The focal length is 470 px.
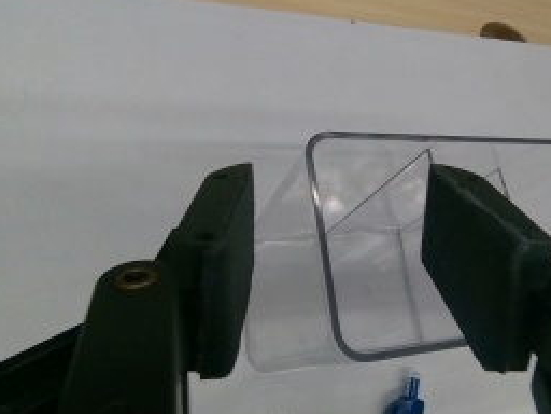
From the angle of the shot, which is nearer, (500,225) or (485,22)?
(500,225)

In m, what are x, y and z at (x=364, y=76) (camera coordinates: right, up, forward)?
(0.053, 0.077, 0.272)

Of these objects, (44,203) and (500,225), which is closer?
(500,225)

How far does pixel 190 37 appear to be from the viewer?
25.2cm

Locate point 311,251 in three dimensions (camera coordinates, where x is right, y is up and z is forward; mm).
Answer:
(18, -21, 226)

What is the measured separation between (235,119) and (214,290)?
17.4 cm

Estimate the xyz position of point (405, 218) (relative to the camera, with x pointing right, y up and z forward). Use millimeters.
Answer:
(69, -6, 243)

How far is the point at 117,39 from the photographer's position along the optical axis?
24.1 centimetres

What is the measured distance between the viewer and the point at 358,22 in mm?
287

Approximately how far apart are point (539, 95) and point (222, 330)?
0.31 metres

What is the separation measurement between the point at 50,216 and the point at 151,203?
41 mm

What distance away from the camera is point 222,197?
9.4 cm

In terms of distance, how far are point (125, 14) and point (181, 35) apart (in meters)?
0.03

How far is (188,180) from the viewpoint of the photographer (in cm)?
22.4

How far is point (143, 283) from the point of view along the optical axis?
74 millimetres

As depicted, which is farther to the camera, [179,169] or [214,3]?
[214,3]

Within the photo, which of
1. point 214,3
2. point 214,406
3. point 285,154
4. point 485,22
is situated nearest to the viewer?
point 214,406

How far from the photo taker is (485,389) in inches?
8.83

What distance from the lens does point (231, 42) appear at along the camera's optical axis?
25.7 cm

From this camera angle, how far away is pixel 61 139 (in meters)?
0.22

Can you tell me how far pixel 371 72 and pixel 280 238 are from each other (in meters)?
0.12

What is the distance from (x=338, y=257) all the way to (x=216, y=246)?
0.16 meters

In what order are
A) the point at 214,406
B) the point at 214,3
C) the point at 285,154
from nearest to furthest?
the point at 214,406 → the point at 285,154 → the point at 214,3
